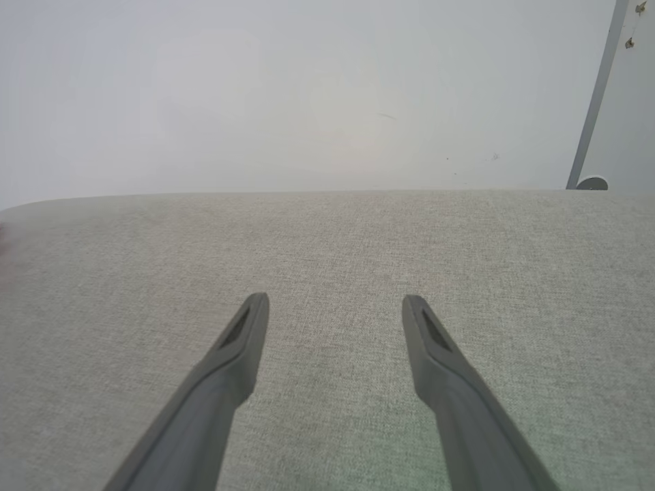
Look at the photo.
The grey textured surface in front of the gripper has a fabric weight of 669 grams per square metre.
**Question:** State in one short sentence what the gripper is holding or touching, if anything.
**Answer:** The gripper is open and is not holding anything.

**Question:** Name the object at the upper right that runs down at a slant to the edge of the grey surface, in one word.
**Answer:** Pole

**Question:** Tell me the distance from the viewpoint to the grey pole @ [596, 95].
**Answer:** Somewhere near 42.4 centimeters.

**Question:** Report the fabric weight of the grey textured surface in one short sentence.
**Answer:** The grey textured surface has a fabric weight of 669 grams per square metre.

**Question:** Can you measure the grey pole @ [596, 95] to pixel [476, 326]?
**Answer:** I'd say 44.4 centimeters.

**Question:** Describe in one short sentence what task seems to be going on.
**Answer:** No clear task is visible, as the open gripper is just facing a mostly bare grey surface.

